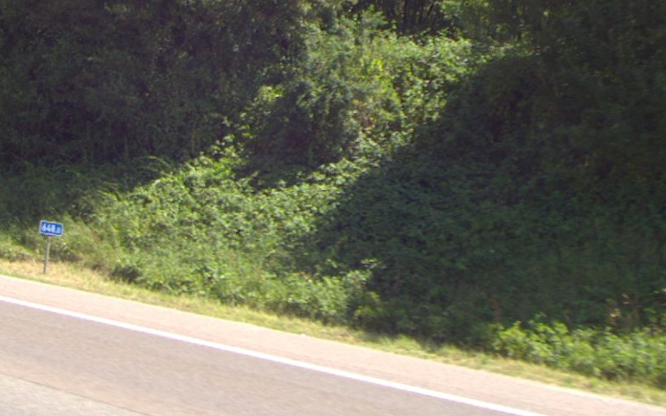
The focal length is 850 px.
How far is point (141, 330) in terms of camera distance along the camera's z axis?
10886 mm

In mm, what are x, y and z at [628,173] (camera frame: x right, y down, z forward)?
(5720, -648, 17835)

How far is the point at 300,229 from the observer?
59.6 ft

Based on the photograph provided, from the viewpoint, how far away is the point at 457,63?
75.0 feet

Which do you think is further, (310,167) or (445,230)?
(310,167)

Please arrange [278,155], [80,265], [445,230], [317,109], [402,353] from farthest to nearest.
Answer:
[278,155] → [317,109] → [80,265] → [445,230] → [402,353]

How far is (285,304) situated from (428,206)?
14.1ft

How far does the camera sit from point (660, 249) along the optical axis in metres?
16.5

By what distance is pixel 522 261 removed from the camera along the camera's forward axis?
1652cm

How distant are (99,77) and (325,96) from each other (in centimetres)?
673

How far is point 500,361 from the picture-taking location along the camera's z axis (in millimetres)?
13336

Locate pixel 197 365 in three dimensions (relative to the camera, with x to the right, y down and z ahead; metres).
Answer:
(-1.44, 1.60, 8.89)

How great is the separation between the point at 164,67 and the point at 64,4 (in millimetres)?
3137

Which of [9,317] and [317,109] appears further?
[317,109]

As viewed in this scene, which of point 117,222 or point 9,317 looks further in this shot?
point 117,222

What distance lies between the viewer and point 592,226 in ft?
56.5

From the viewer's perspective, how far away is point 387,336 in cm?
1458

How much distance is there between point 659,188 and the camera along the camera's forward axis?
1738cm

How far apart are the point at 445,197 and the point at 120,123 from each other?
9497mm

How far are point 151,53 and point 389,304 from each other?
33.6ft

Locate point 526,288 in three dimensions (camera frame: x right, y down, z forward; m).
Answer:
(3.37, 1.38, 15.83)

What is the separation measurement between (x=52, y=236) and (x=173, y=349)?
8.71m

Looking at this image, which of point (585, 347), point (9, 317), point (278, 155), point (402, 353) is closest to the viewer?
point (9, 317)
